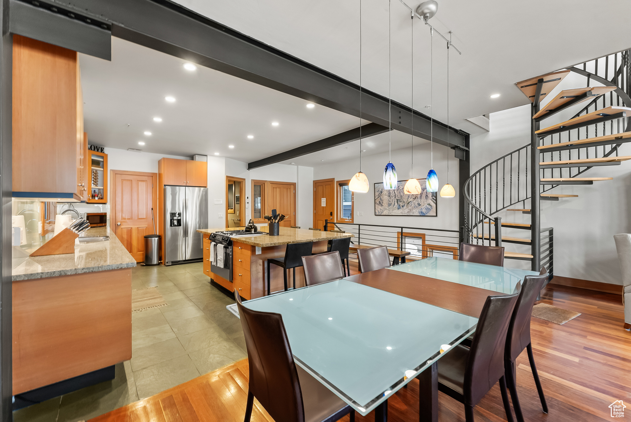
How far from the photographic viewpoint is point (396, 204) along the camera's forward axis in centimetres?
630

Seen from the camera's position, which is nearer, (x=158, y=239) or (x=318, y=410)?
(x=318, y=410)

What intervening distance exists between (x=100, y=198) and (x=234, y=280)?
3.91 meters

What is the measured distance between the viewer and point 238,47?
202cm

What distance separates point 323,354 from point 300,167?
7712 millimetres

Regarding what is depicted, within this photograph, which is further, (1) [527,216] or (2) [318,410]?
(1) [527,216]

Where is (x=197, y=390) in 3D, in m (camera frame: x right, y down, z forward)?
(-0.82, 1.25, 1.80)

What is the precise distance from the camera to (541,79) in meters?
2.66

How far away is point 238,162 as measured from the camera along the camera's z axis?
7176 millimetres

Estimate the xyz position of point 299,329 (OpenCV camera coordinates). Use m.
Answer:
(-0.07, 0.53, 1.17)

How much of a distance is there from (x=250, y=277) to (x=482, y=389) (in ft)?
8.34

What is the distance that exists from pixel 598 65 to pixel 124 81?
21.0 ft

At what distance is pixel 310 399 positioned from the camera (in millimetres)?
1060

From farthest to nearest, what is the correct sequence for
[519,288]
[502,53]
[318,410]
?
[502,53] > [519,288] > [318,410]

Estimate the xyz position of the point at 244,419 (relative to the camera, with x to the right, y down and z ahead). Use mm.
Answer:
(-341, 1008, 1250)

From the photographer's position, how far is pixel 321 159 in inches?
285

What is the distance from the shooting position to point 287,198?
820cm

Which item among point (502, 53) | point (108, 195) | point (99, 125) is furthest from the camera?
point (108, 195)

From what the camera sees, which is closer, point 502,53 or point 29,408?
point 29,408

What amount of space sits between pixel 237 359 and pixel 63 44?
8.16 ft

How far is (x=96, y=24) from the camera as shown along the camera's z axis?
1600 millimetres

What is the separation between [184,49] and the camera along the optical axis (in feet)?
5.81

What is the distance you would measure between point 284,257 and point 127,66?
2555mm
